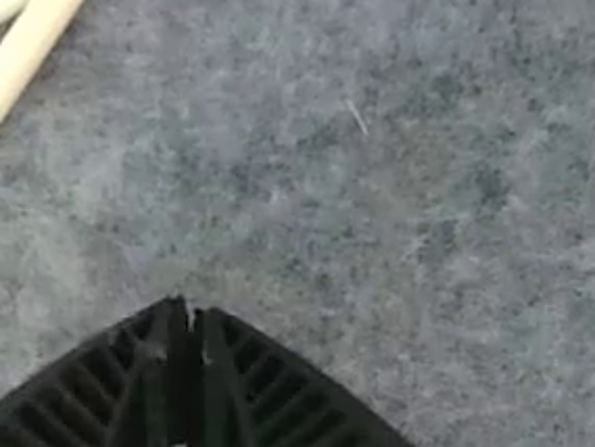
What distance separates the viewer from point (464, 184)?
15.7 cm

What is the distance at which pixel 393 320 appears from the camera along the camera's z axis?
6.22 inches

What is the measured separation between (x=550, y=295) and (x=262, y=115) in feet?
0.19

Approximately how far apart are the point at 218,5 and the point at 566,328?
0.08 metres

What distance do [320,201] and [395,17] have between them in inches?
1.24

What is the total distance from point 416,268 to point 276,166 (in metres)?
0.03

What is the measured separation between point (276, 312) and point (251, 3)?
5.0 centimetres

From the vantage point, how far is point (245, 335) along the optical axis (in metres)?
0.13

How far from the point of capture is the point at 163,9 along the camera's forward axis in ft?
0.47

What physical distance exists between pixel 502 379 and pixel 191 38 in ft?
0.25

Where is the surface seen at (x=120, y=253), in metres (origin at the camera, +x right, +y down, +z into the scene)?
(-0.028, 0.005, 0.148)

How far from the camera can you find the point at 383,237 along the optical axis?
0.16 metres

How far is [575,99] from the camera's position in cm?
15.7

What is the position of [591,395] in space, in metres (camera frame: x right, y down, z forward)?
(0.049, 0.029, 0.166)

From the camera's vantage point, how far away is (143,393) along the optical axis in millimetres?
118

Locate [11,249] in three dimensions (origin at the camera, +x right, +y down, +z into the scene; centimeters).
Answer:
(-4.4, 0.4, 14.4)

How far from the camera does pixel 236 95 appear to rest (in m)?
0.15

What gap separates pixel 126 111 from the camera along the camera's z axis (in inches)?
5.69
